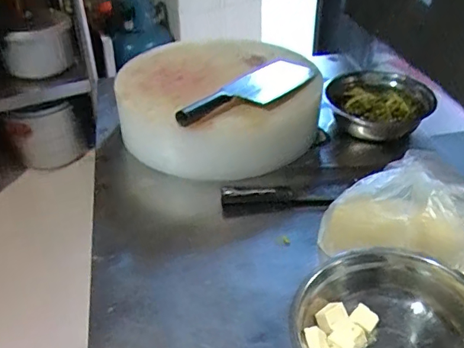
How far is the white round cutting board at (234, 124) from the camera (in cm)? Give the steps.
Endpoints: (117, 107), (320, 107)
Physical size ~ 38.6 cm
Apparent size = 320 - 117 = 203 px
Focal length ~ 480 px
Depth = focal length * physical size / apparent size = 480 * 38.6 / 203 = 91.3 cm
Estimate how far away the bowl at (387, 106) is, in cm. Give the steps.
Endpoints: (326, 100), (437, 100)
Physical size ~ 21.1 cm
Apparent size = 437 - 326 = 111 px
Depth = focal length * physical size / apparent size = 480 * 21.1 / 111 = 91.2 cm
